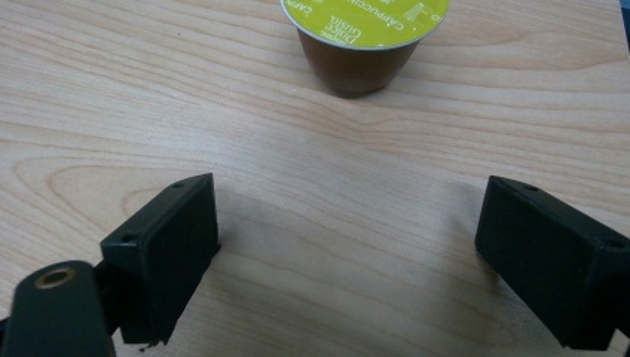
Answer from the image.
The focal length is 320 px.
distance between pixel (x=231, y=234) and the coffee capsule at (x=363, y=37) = 2.8 in.
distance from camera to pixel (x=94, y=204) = 4.2 in.
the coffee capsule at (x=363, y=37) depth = 3.6 in.
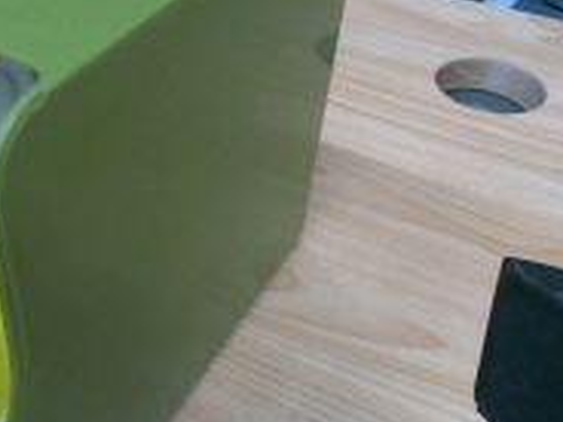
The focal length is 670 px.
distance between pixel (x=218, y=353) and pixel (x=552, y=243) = 5.3 in.
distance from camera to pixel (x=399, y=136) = 12.2 in.
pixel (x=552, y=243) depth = 10.6 in.
